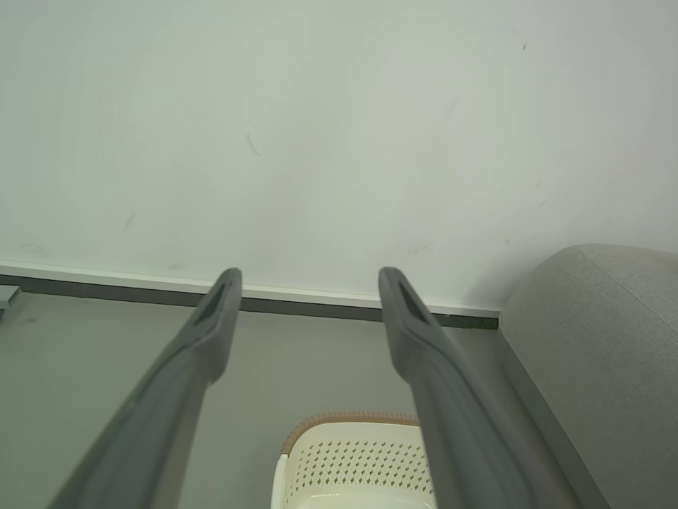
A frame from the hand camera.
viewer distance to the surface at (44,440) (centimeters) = 42.2
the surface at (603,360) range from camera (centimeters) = 52.1
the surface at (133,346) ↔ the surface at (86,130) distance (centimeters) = 37.3
